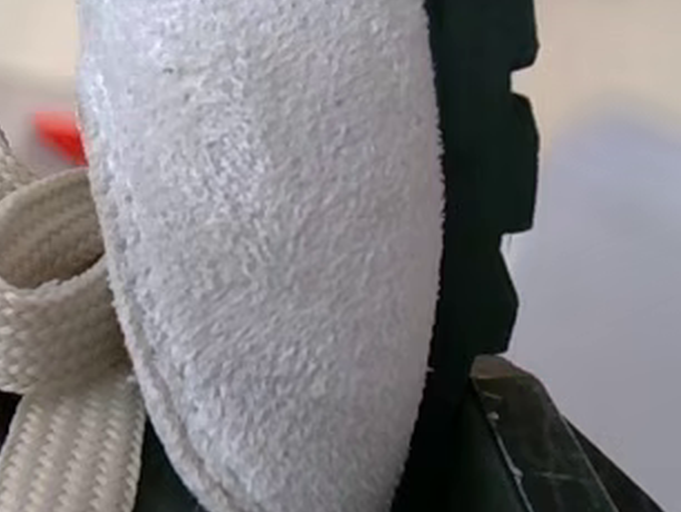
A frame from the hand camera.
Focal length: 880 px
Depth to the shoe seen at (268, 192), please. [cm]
6.2 cm
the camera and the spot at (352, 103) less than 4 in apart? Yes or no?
Yes
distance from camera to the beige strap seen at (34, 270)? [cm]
7.4 cm
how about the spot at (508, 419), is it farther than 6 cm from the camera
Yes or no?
Yes
